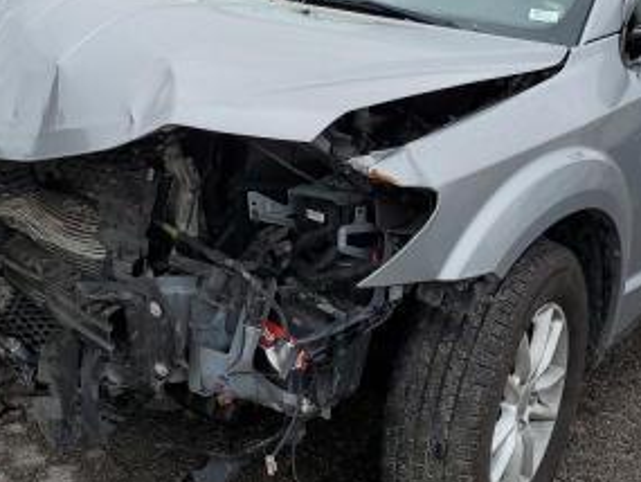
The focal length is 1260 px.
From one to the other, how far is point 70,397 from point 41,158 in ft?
1.91

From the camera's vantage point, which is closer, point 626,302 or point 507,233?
point 507,233

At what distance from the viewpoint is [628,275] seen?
378 centimetres

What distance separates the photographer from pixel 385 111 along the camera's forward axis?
3.07m

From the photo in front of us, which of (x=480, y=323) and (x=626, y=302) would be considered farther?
(x=626, y=302)

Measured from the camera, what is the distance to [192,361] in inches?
114

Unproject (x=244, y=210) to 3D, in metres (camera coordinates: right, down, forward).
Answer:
(-0.19, -0.08, 3.12)

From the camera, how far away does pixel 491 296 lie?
9.96 ft

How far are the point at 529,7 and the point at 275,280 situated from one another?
1269 millimetres

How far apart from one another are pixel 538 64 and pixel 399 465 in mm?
1080

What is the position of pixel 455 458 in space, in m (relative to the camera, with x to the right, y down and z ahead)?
(0.32, 0.51, 3.02)

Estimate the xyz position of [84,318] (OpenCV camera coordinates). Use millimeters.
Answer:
(-544, 177, 2954)

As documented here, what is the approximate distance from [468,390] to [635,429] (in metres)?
1.30

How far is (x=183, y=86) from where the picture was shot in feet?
9.26

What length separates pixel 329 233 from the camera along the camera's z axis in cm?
295

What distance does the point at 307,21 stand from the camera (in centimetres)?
340

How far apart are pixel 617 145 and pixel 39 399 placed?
1680mm

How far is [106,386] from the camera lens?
9.75ft

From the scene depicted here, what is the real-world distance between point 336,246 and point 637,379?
1931mm

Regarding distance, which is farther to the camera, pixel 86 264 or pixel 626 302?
pixel 626 302

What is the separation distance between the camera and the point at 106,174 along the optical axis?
3.05 meters
